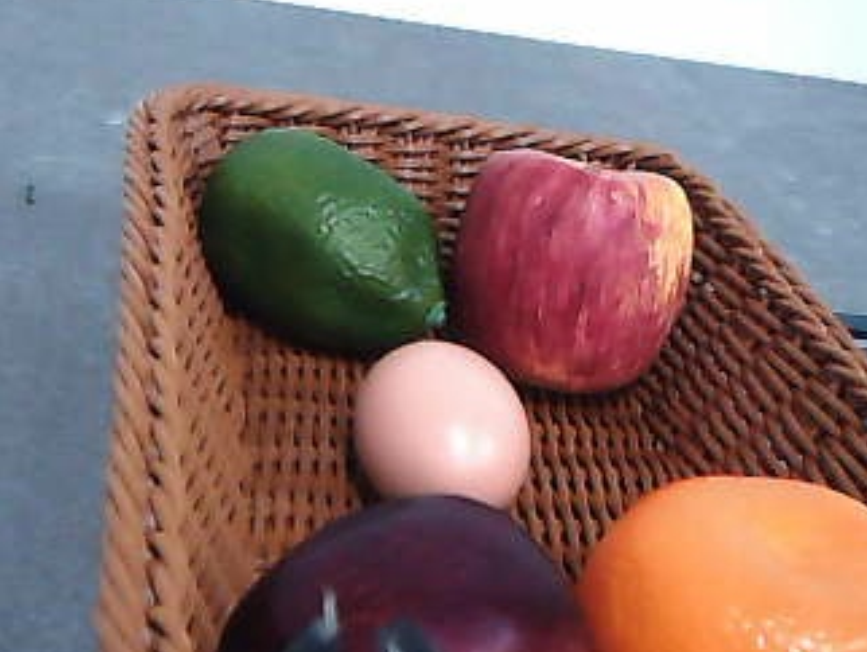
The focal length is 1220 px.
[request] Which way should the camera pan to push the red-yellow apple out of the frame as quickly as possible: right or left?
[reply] left
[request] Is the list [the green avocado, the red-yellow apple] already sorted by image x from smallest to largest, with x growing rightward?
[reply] yes
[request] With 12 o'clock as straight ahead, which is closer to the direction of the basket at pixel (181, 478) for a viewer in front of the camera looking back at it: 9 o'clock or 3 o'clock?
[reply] 3 o'clock
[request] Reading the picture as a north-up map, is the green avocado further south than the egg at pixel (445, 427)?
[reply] no
